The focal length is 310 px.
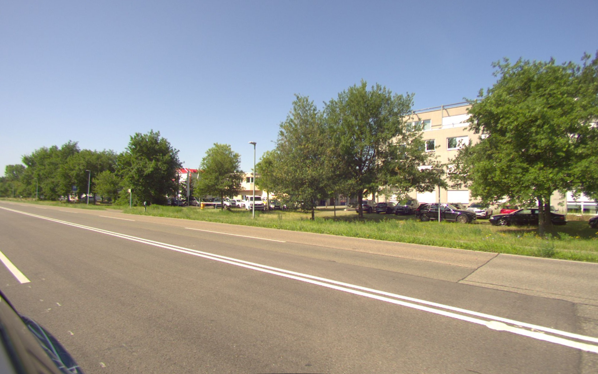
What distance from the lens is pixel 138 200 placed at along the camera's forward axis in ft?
139

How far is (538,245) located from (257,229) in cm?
1056

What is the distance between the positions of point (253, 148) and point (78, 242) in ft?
44.6

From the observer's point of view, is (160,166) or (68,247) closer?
(68,247)

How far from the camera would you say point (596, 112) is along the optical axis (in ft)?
45.8

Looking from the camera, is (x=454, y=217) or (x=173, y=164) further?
(x=173, y=164)

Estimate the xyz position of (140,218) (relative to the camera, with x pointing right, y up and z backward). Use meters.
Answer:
(-10.79, -2.18, -21.70)

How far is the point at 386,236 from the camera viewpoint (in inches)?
450

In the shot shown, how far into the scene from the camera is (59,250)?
26.8 ft

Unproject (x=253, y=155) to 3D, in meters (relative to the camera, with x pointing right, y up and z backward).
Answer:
(-2.87, 2.11, -21.87)

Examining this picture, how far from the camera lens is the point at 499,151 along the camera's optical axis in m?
15.4

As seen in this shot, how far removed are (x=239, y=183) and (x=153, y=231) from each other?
20.5 metres

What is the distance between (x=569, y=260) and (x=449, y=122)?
37.1m

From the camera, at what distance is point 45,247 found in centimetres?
870

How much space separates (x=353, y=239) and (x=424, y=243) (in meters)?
2.39

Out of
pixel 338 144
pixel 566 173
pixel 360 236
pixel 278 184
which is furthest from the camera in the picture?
pixel 338 144

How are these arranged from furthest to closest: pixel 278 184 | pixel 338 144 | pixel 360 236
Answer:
pixel 338 144 > pixel 278 184 > pixel 360 236

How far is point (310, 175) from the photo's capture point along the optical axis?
22.1 metres

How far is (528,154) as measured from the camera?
661 inches

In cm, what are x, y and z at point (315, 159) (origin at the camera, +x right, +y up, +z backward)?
(165, 204, -2468)

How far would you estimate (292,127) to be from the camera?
23929 millimetres

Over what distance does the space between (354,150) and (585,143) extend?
1452cm

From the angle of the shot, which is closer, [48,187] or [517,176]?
[517,176]
